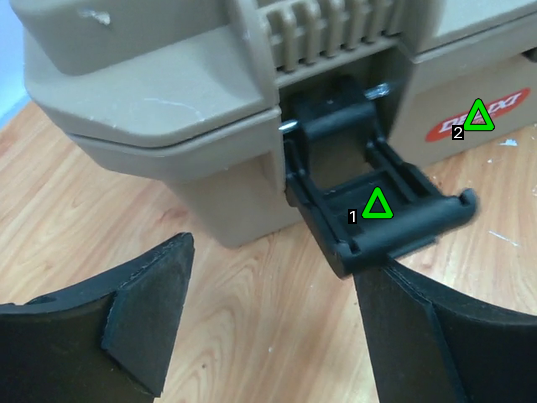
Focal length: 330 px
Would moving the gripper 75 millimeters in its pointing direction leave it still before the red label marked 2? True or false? true
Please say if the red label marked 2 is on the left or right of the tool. right
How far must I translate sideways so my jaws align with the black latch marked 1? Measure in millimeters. right 41 millimeters
